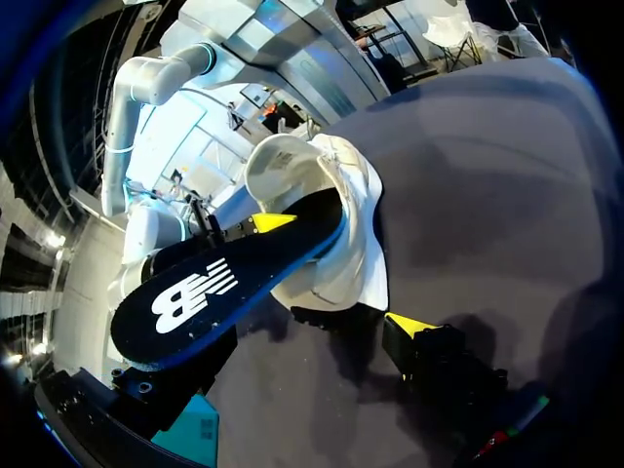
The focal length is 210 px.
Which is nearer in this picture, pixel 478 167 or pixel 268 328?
pixel 478 167

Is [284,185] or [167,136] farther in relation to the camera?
[167,136]

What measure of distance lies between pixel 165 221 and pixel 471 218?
41.4 cm

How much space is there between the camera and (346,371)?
177 millimetres

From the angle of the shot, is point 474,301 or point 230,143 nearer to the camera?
point 474,301

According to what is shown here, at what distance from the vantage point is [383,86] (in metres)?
0.599

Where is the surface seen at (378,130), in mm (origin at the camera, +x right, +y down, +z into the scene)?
(124, -197, 322)

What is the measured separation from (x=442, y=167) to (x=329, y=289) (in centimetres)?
20.3

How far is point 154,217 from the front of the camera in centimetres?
25.8

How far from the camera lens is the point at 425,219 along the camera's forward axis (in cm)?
19.8

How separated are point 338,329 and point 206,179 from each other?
375.4cm

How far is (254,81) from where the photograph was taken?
22.55 inches

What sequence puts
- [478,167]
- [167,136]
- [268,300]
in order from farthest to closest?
[167,136], [268,300], [478,167]

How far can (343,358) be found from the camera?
7.41 inches

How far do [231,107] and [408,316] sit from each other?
329.7cm

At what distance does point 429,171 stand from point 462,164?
4.7 centimetres

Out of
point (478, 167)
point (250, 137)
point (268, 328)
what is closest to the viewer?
point (478, 167)

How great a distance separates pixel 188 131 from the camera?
160.7 cm

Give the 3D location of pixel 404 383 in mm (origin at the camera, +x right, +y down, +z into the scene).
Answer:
(84, 129, 136)

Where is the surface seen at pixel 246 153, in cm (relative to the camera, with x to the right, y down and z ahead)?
(-105.9, -141.3, 309.8)

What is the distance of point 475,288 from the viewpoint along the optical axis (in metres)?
0.134

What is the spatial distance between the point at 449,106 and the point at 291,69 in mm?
560

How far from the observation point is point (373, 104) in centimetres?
37.4
